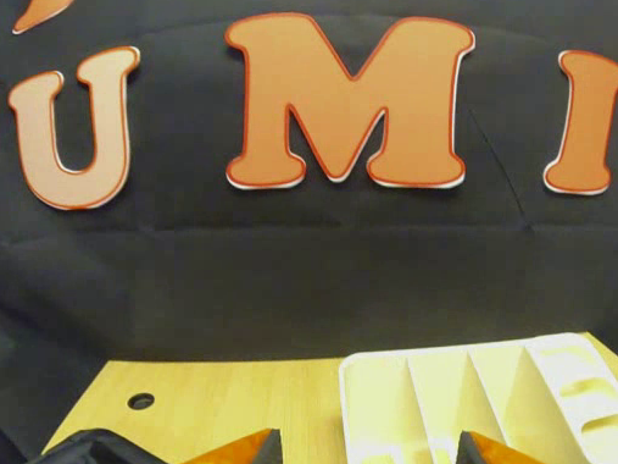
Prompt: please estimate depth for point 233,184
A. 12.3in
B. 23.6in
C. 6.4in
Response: B

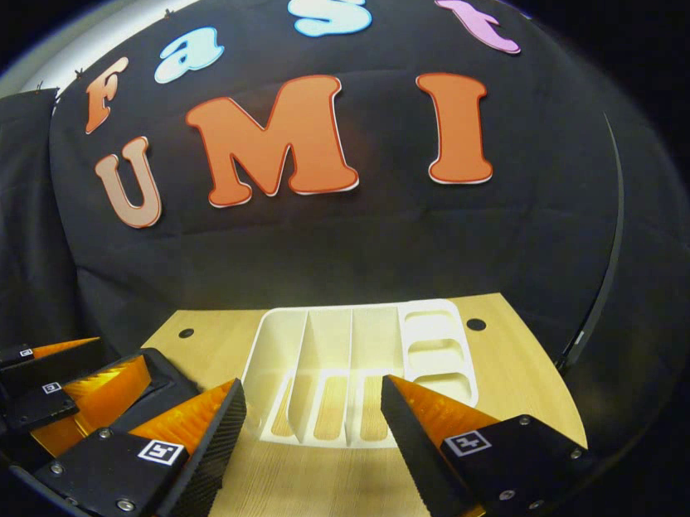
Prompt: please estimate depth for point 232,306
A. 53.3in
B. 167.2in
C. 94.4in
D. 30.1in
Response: D

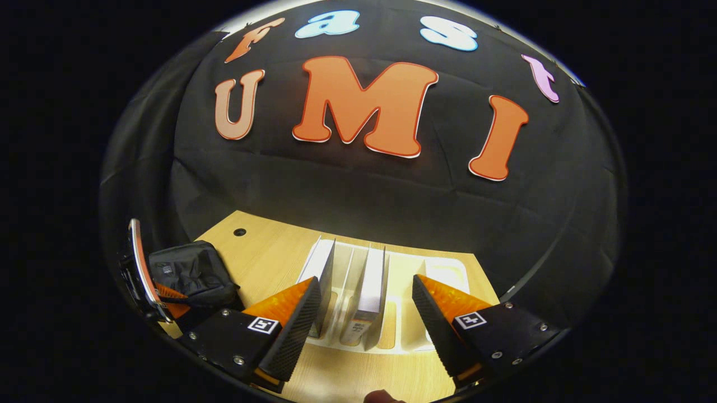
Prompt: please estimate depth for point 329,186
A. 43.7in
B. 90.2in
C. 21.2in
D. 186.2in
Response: C

